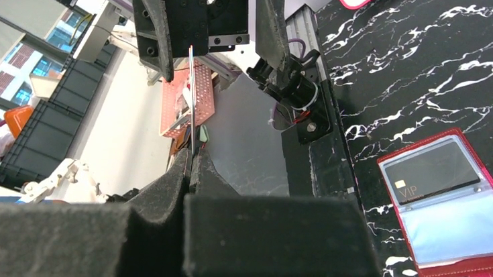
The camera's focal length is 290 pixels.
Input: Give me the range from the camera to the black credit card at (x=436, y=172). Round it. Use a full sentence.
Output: The range from the camera to the black credit card at (x=436, y=172) is 34cm.
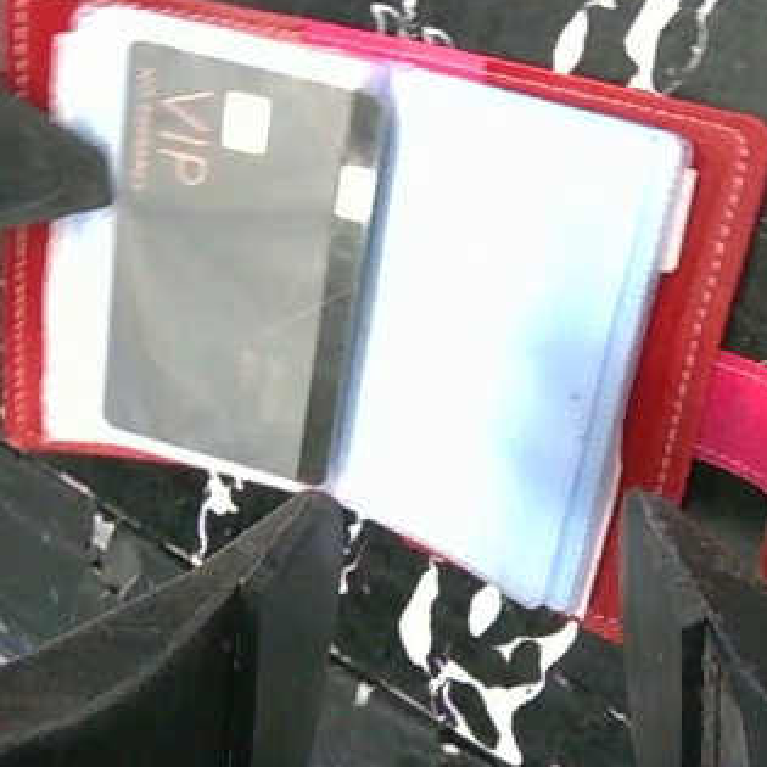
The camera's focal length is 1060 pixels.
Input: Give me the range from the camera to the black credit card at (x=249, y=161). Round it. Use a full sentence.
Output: The range from the camera to the black credit card at (x=249, y=161) is 21cm.
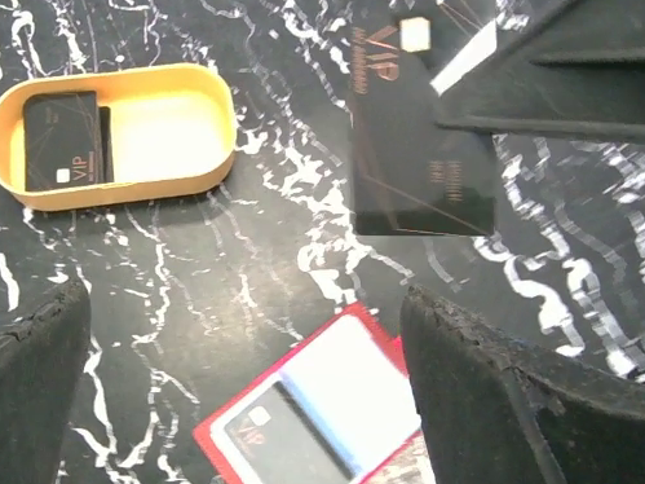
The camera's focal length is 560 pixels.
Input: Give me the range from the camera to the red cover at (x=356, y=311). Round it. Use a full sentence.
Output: The range from the camera to the red cover at (x=356, y=311) is 43cm.
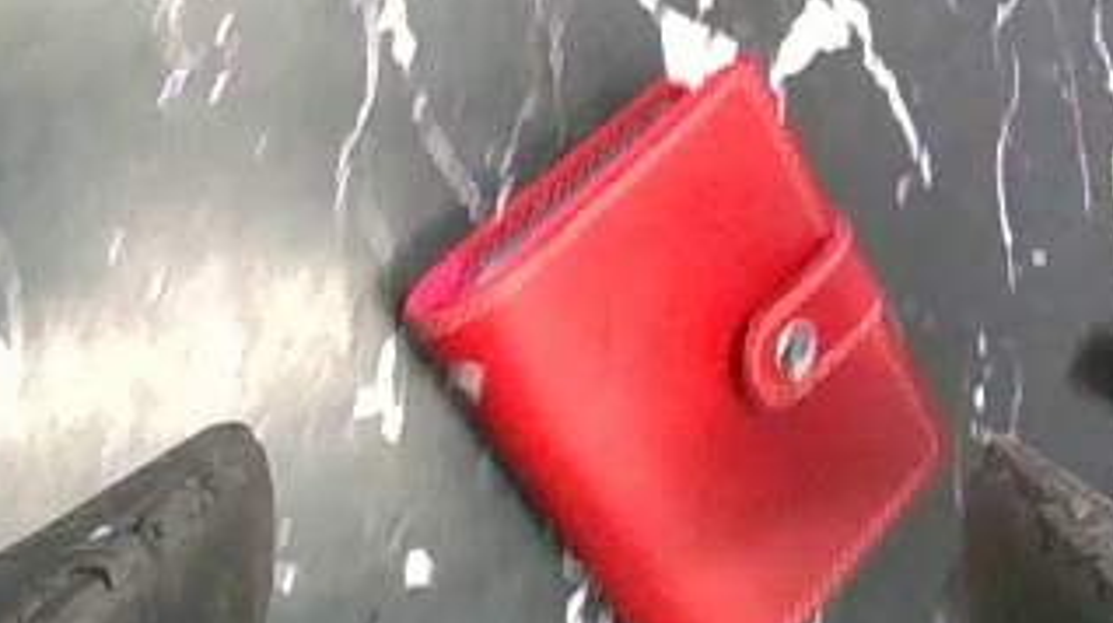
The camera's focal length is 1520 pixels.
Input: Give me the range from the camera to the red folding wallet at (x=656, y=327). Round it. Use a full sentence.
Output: The range from the camera to the red folding wallet at (x=656, y=327) is 27cm.
